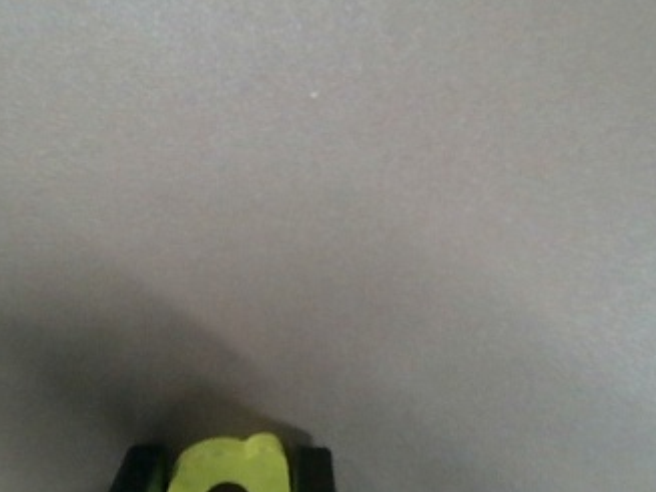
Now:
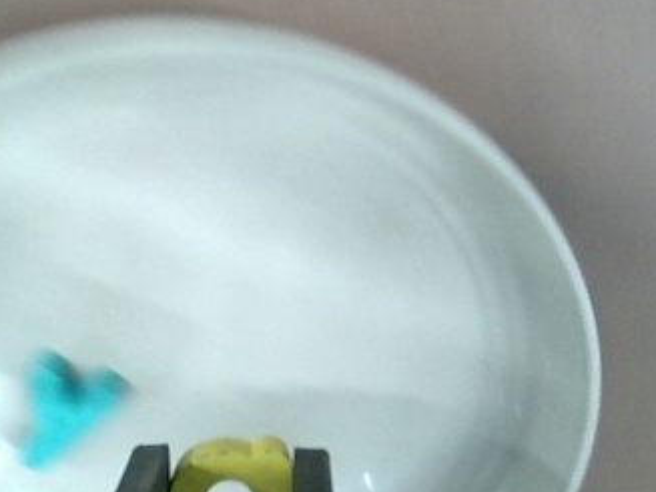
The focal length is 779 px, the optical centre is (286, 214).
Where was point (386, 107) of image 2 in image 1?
out of view
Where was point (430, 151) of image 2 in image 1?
out of view
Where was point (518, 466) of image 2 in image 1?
out of view
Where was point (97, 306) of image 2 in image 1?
out of view
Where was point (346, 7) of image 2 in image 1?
out of view
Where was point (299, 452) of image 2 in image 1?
on the gripper
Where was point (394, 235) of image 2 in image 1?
out of view
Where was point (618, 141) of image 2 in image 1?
out of view
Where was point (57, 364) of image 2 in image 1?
out of view
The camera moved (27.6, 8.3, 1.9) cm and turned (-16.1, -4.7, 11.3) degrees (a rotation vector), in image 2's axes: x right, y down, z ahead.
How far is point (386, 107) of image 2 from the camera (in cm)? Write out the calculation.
Match in image 1: out of view, so can't triangulate
Depth ≈ 16.6 cm
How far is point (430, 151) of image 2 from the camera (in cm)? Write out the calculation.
Match in image 1: out of view, so can't triangulate
Depth ≈ 17.4 cm
